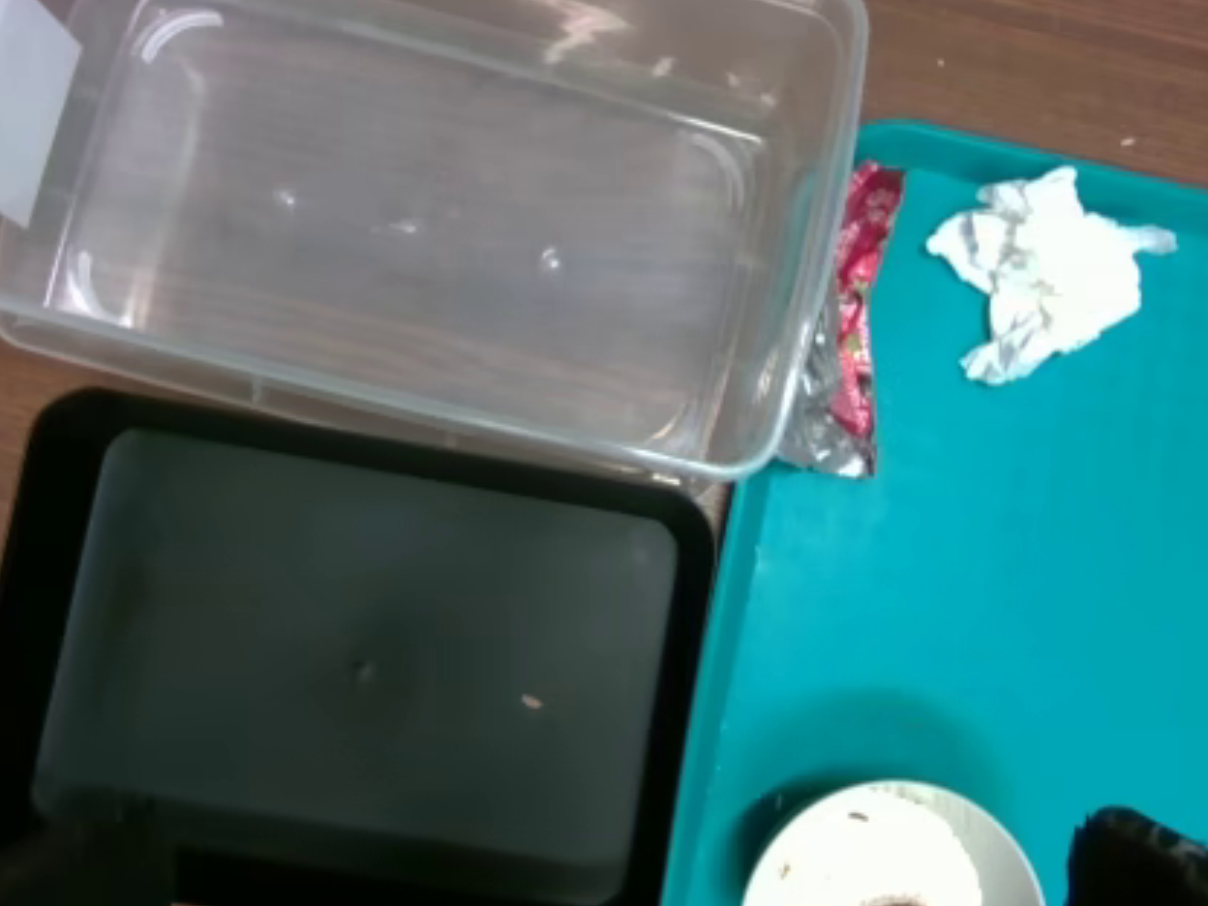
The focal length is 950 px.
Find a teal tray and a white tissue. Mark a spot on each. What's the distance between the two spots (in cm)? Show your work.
Teal tray: pixel (1017, 614), depth ~ 41.8 cm
White tissue: pixel (1038, 251), depth ~ 40.2 cm
Offset in the image plane ~ 15.7 cm
Depth offset = 41.8 - 40.2 = 1.6 cm
Straight-line distance = sqrt(offset in the image plane**2 + depth offset**2) = sqrt(15.7**2 + 1.6**2) = 15.8 cm
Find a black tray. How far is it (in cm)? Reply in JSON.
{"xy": [341, 640], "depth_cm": 39.7}
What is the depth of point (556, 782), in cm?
39.7
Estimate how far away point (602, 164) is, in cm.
42.1
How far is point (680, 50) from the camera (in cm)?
39.6
